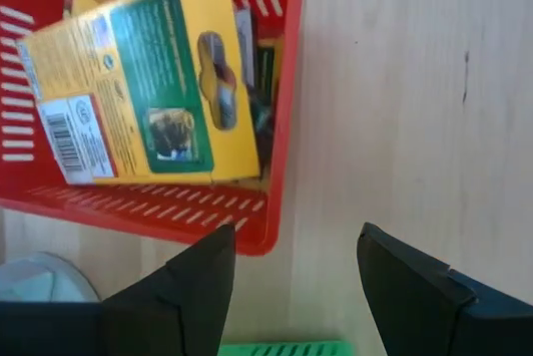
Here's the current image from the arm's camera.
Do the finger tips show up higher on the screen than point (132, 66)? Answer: No
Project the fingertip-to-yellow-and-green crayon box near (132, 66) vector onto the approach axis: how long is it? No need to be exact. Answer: About 3 cm
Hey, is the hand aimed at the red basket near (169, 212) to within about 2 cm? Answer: No
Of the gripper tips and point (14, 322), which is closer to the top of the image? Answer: The gripper tips
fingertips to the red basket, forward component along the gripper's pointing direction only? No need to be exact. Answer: About 4 cm
